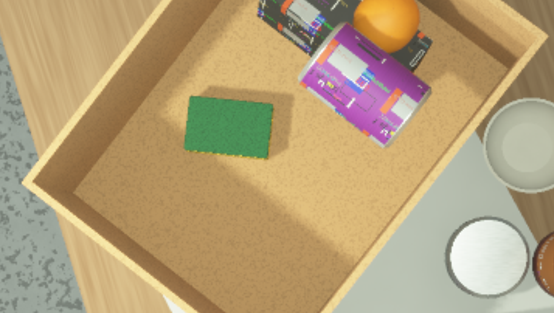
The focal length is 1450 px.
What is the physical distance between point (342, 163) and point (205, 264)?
181 mm

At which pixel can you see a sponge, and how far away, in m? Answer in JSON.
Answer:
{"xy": [228, 127], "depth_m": 1.520}

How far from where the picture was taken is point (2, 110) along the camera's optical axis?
2.34m

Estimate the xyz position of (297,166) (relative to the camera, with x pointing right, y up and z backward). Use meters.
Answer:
(0.021, -0.011, -1.549)

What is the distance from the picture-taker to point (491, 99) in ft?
4.36

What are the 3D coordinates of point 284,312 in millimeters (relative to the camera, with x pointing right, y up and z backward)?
(8, -166, -1538)

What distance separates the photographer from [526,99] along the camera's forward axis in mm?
1514

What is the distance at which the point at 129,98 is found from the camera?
4.862 feet

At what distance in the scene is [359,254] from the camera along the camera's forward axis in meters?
1.54

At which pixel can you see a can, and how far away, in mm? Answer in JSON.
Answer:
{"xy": [488, 257], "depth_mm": 1502}

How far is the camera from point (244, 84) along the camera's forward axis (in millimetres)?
1557

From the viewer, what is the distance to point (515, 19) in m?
1.33

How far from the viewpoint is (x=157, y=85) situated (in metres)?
1.56
